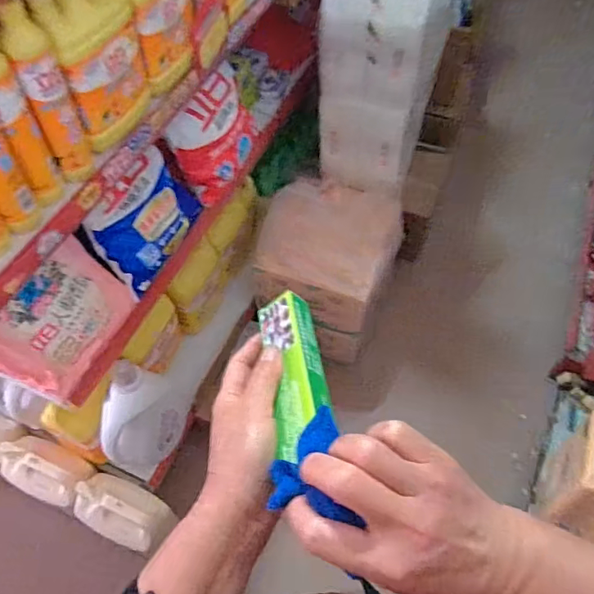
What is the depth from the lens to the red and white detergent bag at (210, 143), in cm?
111.5
